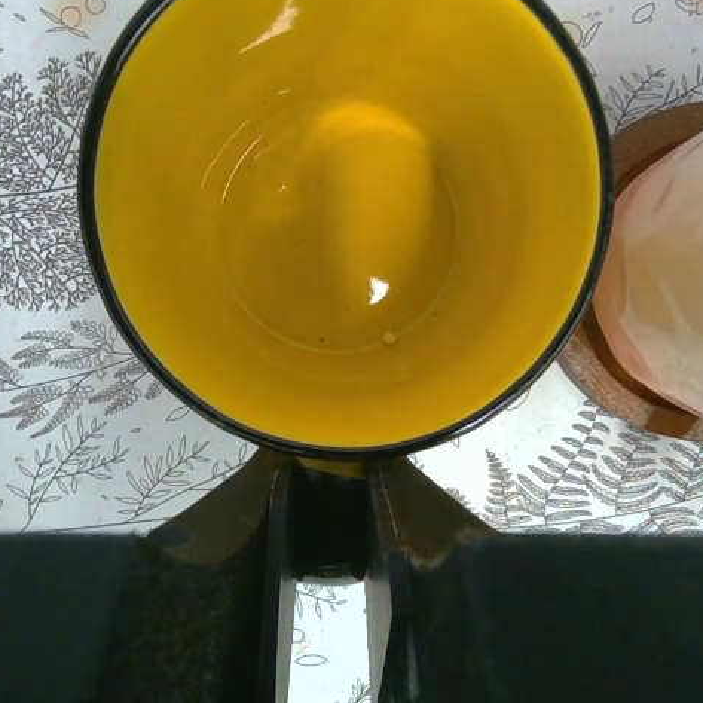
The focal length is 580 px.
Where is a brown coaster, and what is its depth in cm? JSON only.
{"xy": [644, 141], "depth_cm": 18.0}
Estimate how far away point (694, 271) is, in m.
0.119
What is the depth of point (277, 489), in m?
0.098
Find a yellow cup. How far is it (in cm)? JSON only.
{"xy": [347, 190], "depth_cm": 13.8}
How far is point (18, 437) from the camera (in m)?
0.202
